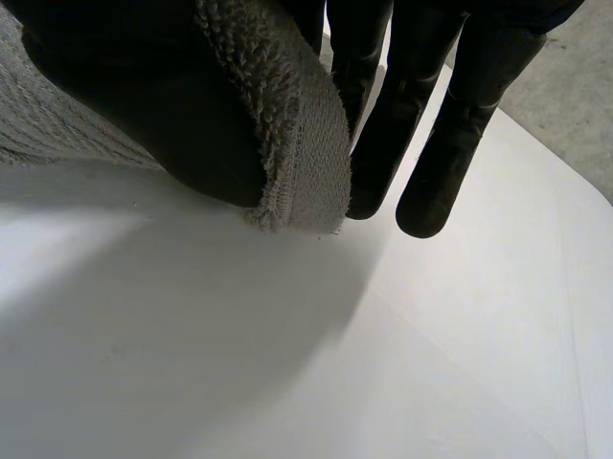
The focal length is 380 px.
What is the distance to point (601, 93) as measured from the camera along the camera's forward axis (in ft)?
1.732

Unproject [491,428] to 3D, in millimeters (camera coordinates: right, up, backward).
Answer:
(84, -91, -167)

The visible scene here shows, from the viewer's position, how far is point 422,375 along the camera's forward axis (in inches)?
6.43

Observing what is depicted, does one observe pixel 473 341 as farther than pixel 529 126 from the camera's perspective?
No

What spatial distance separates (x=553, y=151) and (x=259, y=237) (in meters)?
0.609

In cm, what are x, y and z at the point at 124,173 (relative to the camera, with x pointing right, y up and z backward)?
(-6.8, 2.0, -14.2)

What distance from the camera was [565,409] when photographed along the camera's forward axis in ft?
0.670

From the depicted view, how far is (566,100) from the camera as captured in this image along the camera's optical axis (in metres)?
0.551

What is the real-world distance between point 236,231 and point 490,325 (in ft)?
0.509

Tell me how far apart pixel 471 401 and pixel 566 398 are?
85 mm

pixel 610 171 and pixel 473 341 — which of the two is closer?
pixel 473 341

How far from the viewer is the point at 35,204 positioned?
11.9cm

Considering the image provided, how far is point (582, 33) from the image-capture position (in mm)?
508

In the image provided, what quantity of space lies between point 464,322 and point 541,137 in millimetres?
521

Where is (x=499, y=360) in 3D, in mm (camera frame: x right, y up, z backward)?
(104, -71, -198)

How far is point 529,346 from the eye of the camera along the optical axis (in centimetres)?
22.1

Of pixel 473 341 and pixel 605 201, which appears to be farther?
pixel 605 201

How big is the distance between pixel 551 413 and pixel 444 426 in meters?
0.085

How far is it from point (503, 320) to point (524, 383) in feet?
0.119

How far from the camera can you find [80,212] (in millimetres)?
125

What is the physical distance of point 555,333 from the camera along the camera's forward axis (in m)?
0.245

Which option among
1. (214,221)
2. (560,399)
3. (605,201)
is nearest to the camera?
(214,221)

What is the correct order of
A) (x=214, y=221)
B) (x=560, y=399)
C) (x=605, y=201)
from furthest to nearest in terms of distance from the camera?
(x=605, y=201)
(x=560, y=399)
(x=214, y=221)
